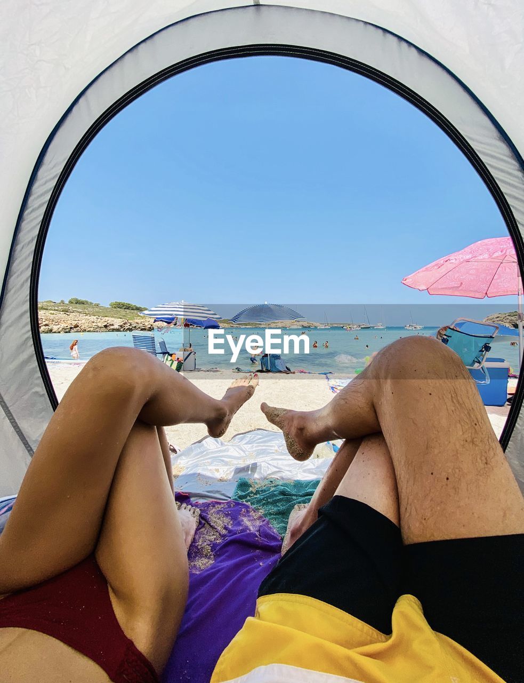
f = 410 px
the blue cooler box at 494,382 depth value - 4.59 metres
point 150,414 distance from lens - 1.47 metres
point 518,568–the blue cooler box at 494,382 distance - 3.80 metres
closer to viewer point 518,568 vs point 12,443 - Point 518,568
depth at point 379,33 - 2.04 metres
